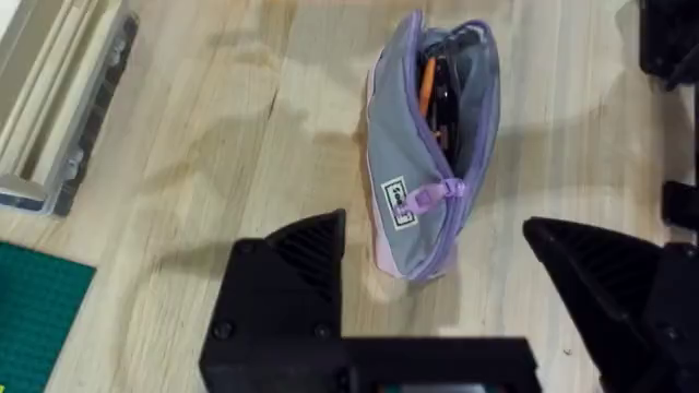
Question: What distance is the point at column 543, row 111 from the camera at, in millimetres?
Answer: 417 mm.

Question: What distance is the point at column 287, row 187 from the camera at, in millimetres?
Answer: 361 mm.

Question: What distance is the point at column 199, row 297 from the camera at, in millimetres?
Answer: 331 mm.

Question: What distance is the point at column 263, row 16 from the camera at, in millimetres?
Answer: 394 mm.

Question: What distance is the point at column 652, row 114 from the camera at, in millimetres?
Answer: 436 mm.

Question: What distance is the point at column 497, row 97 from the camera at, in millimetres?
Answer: 306 mm.

